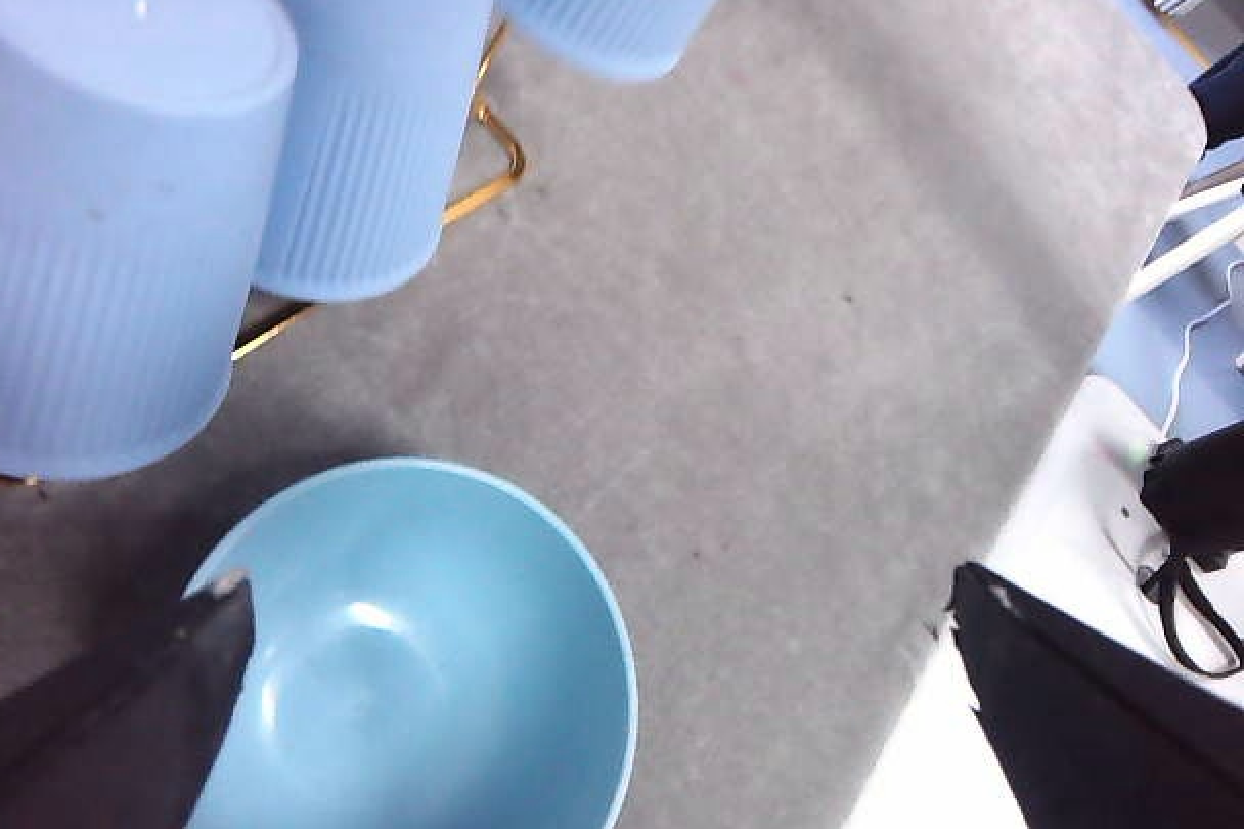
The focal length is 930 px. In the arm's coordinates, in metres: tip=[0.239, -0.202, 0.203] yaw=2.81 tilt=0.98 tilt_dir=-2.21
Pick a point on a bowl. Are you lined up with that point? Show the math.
Bowl: pixel (436, 711)
Where the gripper would land if lowered vertically: (353, 785)
Error right in the image ≈ 0.020 m
Error up in the image ≈ 0.021 m
Image right, in the arm's axes = (cos(yaw), sin(yaw)) = (cos(2.81), sin(2.81)) = (-0.946, 0.326)
Image up, in the arm's axes = (-sin(yaw), cos(yaw)) = (-0.326, -0.946)
Move = error right * image right + error up * image up = 0.020 * (-0.946, 0.326) + 0.021 * (-0.326, -0.946) = (-0.026, -0.013) m
Target = tip + move = (0.239, -0.202) + (-0.026, -0.013) = (0.213, -0.215) m
Distance to move = sqrt((-0.026)^2 + (-0.013)^2) = 0.029 m
Lined up (within 0.02 m)? 0.029 >= 0.02, so no
